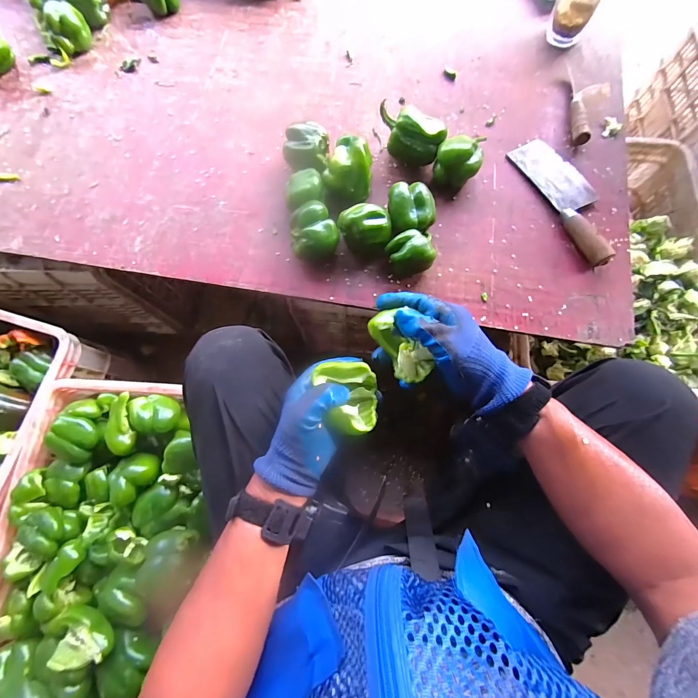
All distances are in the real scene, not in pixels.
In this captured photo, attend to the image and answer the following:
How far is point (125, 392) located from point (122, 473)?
126 mm

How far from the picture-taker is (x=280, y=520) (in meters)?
0.309

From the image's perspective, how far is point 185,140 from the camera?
23.55 inches

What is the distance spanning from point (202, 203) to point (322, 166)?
21.3 centimetres

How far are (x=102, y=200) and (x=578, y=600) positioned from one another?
2.819 feet

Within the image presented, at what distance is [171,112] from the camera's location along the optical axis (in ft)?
2.031

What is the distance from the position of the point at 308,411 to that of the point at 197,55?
77.5 centimetres

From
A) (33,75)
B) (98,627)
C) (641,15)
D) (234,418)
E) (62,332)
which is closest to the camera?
(234,418)

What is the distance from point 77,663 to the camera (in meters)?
0.433

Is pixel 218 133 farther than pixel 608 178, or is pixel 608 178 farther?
pixel 218 133

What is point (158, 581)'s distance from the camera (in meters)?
0.441

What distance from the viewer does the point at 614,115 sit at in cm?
55.9

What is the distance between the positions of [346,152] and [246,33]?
438 mm

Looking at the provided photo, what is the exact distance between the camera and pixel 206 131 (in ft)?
1.975

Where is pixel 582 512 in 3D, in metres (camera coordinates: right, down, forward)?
(0.213, 0.149, 0.300)

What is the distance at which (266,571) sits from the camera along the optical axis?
12.00 inches

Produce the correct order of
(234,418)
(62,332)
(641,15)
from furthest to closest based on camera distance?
1. (641,15)
2. (62,332)
3. (234,418)

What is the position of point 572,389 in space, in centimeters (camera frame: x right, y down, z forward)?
(27.1, 4.9, 39.8)

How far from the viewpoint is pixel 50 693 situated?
1.411ft

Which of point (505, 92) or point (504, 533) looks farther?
point (505, 92)

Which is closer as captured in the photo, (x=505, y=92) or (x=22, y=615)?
(x=22, y=615)

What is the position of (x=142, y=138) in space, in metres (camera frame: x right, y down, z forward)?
(-0.378, -0.384, 0.599)

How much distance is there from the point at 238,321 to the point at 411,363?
0.640 metres
